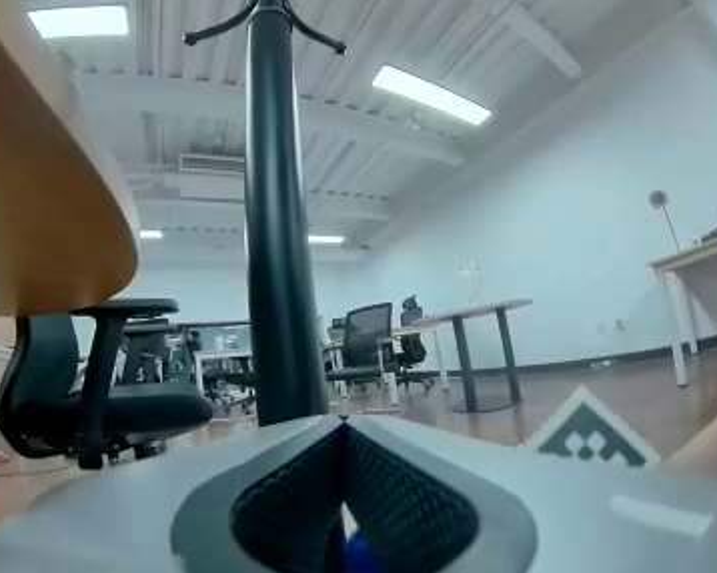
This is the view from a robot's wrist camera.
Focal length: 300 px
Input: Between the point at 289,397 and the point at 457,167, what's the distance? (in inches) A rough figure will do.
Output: Approximately 165 inches.
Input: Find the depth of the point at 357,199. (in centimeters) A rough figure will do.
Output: 480 centimeters from the camera.
